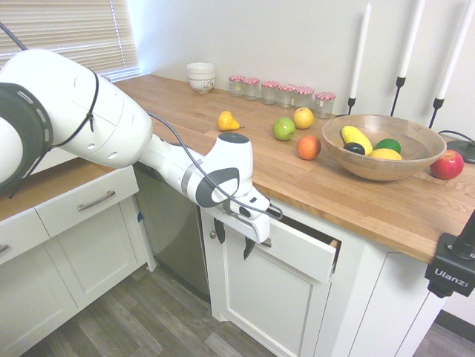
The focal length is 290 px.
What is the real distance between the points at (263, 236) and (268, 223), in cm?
3.2
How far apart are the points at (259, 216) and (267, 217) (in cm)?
2.3
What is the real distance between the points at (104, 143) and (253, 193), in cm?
37.9
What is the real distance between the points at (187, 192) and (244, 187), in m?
0.138
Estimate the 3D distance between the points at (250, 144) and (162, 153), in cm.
18.5
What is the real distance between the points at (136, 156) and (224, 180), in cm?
19.9
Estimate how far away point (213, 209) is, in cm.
76.6
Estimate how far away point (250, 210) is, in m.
0.640
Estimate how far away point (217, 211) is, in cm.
75.8
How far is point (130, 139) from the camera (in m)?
0.378
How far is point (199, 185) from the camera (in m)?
0.547
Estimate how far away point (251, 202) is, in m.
0.653
